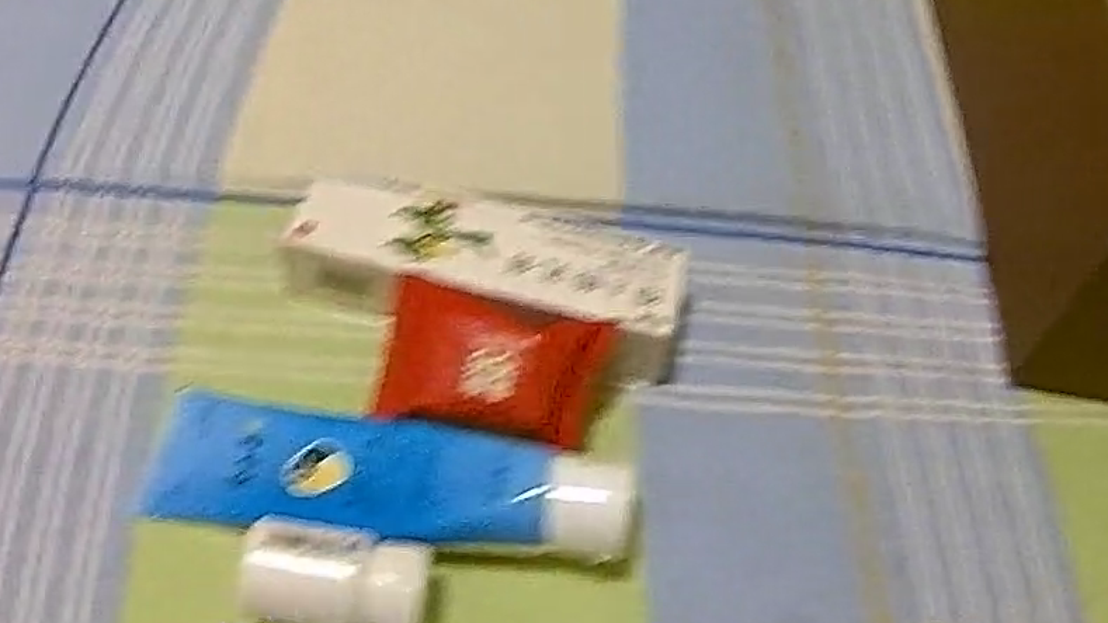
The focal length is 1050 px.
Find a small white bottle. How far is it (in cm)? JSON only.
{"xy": [330, 581], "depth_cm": 25.6}
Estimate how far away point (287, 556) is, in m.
0.256
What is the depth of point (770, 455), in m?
0.326
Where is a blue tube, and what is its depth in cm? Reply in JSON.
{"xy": [384, 490], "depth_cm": 28.7}
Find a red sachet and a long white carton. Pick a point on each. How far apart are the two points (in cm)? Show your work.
Red sachet: at (492, 366), depth: about 30.2 cm
Long white carton: at (485, 275), depth: about 31.8 cm
Gap across the image: about 2.8 cm
Depth gap = 31.8 - 30.2 = 1.6 cm
Distance = sqrt(gap across the image^2 + depth gap^2) = sqrt(2.8^2 + 1.6^2) = 3.2 cm
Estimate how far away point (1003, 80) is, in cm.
38.2
